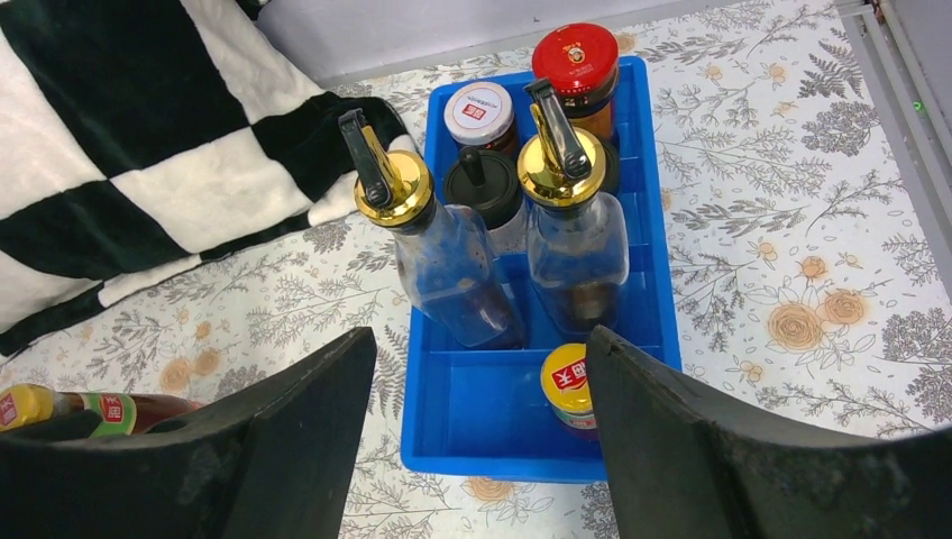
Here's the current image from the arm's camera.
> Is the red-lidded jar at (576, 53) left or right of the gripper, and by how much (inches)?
Something like 2.9 inches to the right.
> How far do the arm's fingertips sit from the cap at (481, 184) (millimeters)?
Close to 243 millimeters.
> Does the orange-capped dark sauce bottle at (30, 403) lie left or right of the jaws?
That's left.
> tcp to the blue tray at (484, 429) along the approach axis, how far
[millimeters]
84 millimeters from the fingertips.
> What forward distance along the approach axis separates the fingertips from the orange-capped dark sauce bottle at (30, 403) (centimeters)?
About 3.6 centimeters, forward only.
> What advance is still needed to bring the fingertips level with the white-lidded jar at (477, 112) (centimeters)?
29.8 centimeters or so.
